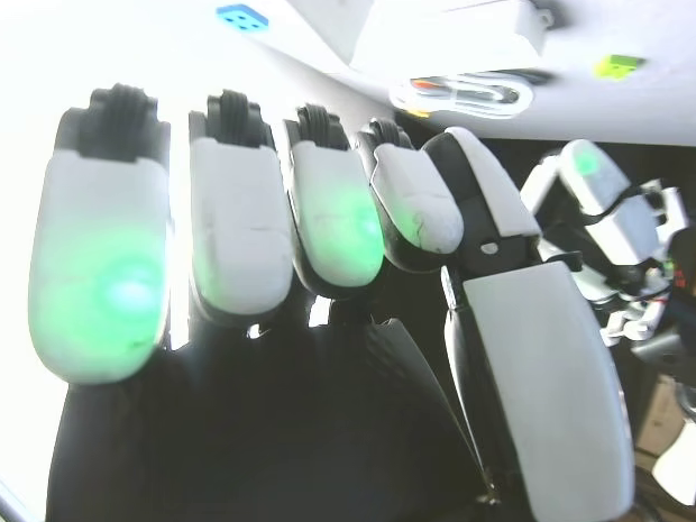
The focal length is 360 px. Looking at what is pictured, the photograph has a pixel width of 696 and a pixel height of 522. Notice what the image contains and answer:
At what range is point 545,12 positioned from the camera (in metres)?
0.318

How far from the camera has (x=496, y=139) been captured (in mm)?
825

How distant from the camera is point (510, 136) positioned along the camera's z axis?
78.7 centimetres

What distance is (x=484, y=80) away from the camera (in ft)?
1.493

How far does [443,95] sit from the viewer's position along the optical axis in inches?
19.27
